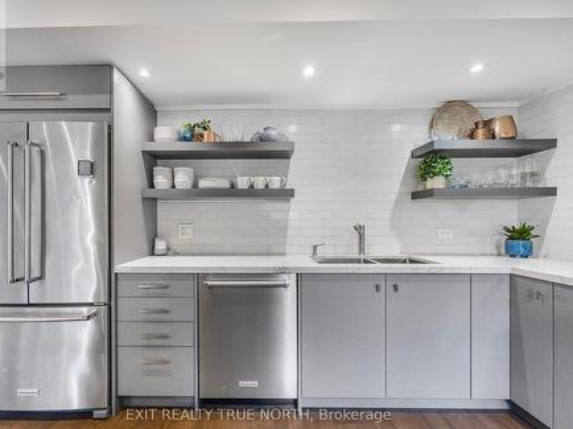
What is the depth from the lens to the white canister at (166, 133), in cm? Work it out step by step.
Opposite edges: (153, 133), (179, 134)
Physical size across the line of sight ≈ 21.0 cm
Size in pixels = √((179 − 153)² + (134 − 133)²) = 26 px
Focal length ≈ 350 px
Depth = focal length × physical size ÷ size in pixels = 350 × 21.0 ÷ 26 = 282.7 cm
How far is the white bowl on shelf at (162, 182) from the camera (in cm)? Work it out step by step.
Opposite edges: (152, 183), (173, 183)
Physical size across the line of sight ≈ 16.5 cm
Size in pixels = 173 − 152 = 21 px
Depth = focal length × physical size ÷ size in pixels = 350 × 16.5 ÷ 21 = 275.0 cm
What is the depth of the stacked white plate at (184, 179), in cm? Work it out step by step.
Opposite edges: (183, 166), (183, 189)
Physical size across the line of sight ≈ 18.1 cm
Size in pixels = 189 − 166 = 23 px
Depth = focal length × physical size ÷ size in pixels = 350 × 18.1 ÷ 23 = 275.4 cm
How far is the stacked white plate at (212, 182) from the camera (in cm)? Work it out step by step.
Opposite edges: (197, 182), (231, 182)
Physical size across the line of sight ≈ 27.6 cm
Size in pixels = 231 − 197 = 34 px
Depth = focal length × physical size ÷ size in pixels = 350 × 27.6 ÷ 34 = 284.1 cm
